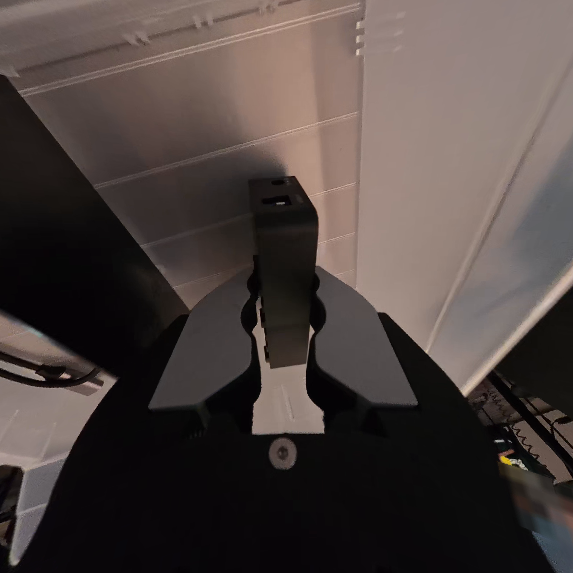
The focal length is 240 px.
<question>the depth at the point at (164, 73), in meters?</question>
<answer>0.093 meters</answer>
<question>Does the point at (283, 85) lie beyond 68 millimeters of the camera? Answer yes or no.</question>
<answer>Yes</answer>
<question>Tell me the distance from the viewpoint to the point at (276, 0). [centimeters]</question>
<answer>8.7 centimeters</answer>
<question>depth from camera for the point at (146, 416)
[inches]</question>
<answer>2.4 inches</answer>
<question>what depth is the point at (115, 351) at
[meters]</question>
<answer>0.091 meters</answer>
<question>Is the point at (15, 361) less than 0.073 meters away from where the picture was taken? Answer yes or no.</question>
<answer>No</answer>
